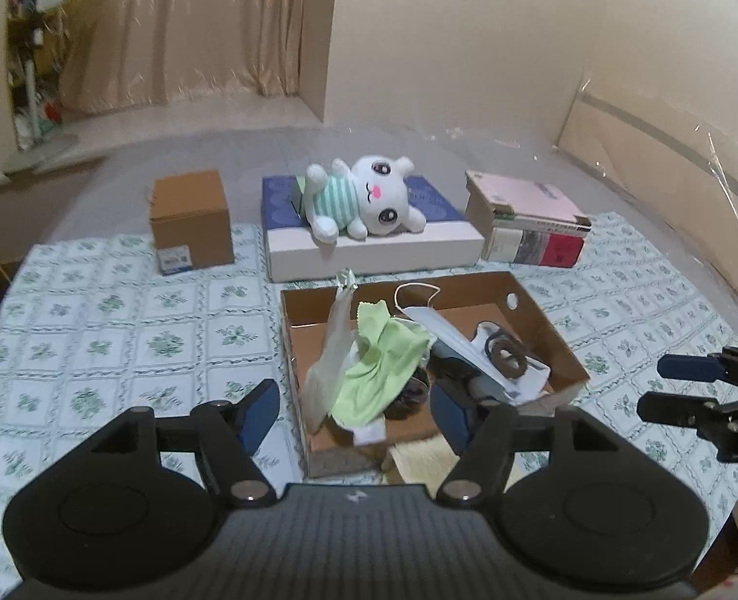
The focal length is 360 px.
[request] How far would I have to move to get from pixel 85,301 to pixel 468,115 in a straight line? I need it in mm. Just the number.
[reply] 1491
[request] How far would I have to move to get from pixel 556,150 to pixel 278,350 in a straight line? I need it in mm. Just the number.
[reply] 1681
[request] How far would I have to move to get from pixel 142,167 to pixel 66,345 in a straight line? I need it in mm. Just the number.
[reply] 643
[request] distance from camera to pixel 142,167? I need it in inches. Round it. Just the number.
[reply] 32
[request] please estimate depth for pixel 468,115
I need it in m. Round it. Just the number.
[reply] 1.36
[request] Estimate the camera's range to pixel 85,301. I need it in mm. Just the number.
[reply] 428
